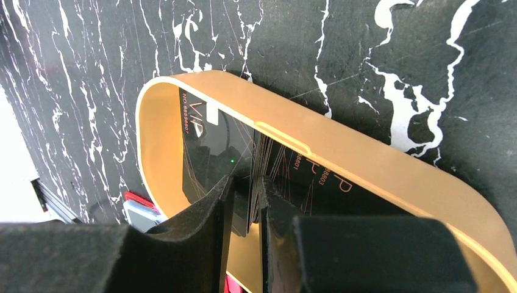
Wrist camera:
Looking at the gripper, is the gold tray near 365,165 off to its left or its right? Answer in a sentence.

With the gripper as reference, the gold tray near 365,165 sits to the right.

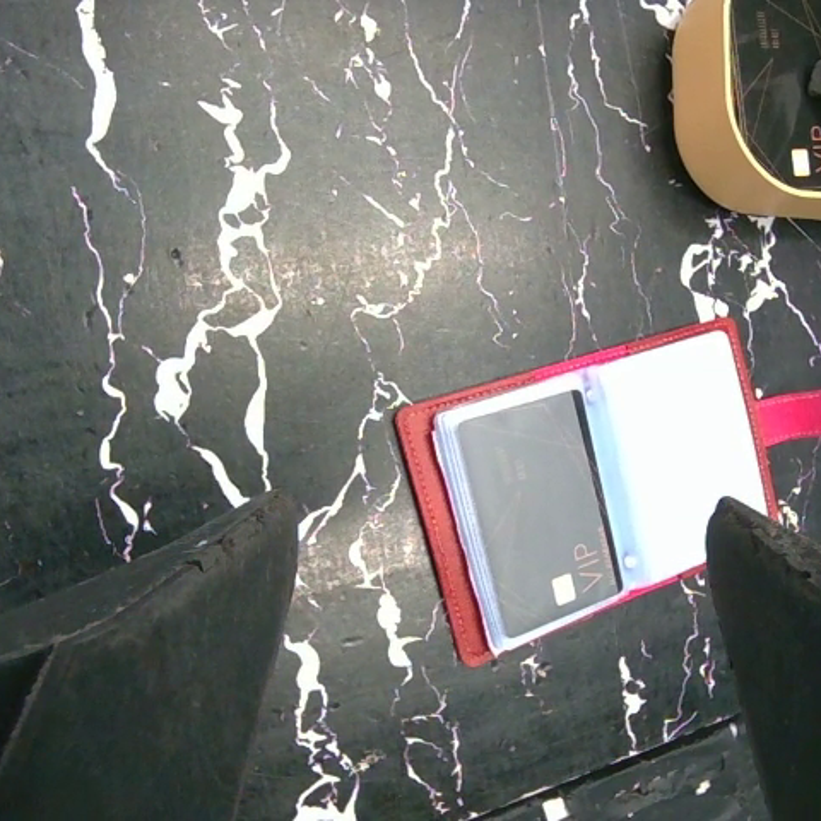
Looking at the gripper, is the open card holder near 421,488 off to its left or its right? Answer in a sentence.

With the gripper as reference, the open card holder near 421,488 sits to the left.

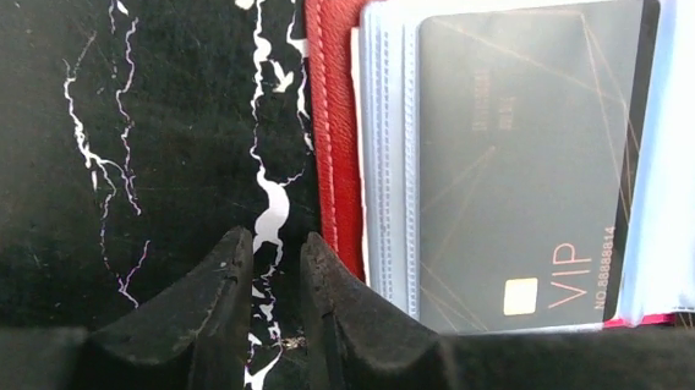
Looking at the gripper, is the card holder near 333,126 off to its left or its right? Answer in a sentence.

With the gripper as reference, the card holder near 333,126 sits to the right.

